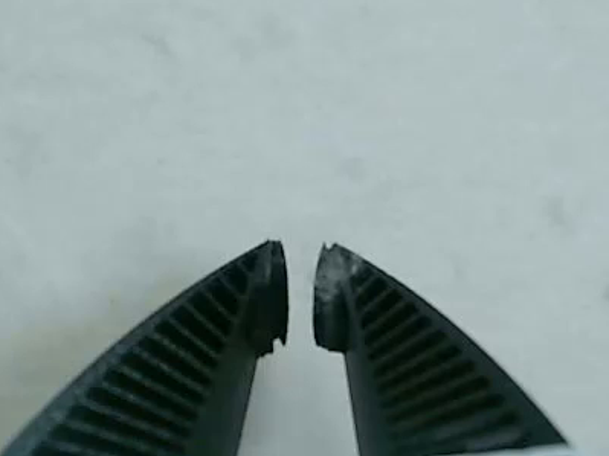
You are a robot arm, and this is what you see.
Which lies at the greater depth: the spot at pixel column 367, row 273 or the spot at pixel column 331, row 121?
the spot at pixel column 331, row 121
What's the depth of the spot at pixel column 374, row 194 in this frame?
14.5 cm
depth of the spot at pixel column 385, row 105
14.7 cm
